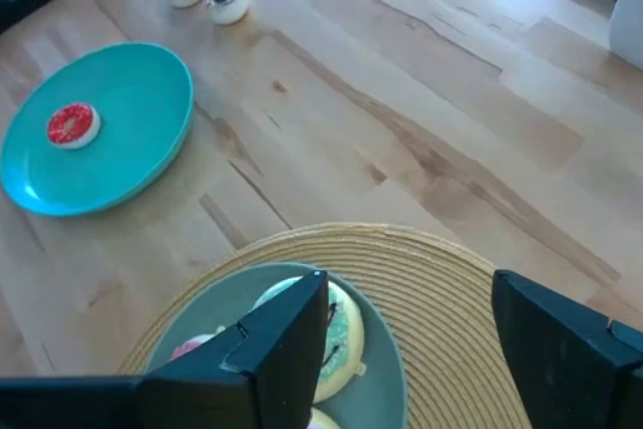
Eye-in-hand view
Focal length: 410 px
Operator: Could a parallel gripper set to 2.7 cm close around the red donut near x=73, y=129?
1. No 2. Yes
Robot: 1.
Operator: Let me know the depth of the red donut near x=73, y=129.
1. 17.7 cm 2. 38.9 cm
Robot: 2.
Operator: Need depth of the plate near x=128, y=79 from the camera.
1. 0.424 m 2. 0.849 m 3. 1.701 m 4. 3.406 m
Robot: 1.
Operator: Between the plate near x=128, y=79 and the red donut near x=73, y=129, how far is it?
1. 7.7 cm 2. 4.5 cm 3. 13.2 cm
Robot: 1.
